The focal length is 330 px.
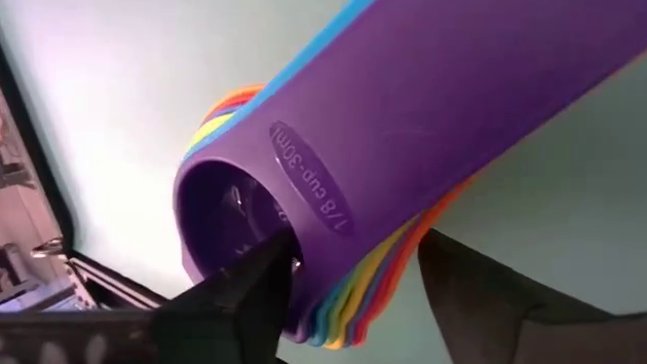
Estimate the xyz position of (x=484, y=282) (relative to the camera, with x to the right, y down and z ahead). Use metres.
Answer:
(0.033, 0.021, 0.068)

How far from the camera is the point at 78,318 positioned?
3.5cm

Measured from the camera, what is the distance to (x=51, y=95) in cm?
30.8

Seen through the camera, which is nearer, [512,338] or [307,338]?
[512,338]

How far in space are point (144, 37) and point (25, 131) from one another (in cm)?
27.3

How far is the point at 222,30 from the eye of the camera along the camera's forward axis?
16.6 cm

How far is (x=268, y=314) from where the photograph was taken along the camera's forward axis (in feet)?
0.250

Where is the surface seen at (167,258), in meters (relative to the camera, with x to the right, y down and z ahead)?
(-0.131, 0.065, 0.280)

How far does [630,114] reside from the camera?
0.093 m

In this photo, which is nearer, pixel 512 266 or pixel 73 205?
pixel 512 266

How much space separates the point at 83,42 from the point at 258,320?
0.273 metres

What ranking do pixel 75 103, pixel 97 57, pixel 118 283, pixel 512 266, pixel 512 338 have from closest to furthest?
pixel 512 338, pixel 512 266, pixel 97 57, pixel 75 103, pixel 118 283

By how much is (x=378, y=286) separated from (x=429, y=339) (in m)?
0.086

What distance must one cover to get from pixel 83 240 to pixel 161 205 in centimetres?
20.9

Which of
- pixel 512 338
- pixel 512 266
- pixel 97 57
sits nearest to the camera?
pixel 512 338

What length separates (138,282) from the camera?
1.097 ft

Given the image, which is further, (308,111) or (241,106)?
(241,106)

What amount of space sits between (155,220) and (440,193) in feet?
0.854

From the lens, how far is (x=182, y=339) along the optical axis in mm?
40

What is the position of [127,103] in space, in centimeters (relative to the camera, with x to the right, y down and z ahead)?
(-13.9, -5.6, 23.7)

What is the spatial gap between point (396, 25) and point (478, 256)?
0.189ft

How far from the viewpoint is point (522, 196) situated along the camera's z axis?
115mm

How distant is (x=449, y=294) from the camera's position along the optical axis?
83 millimetres
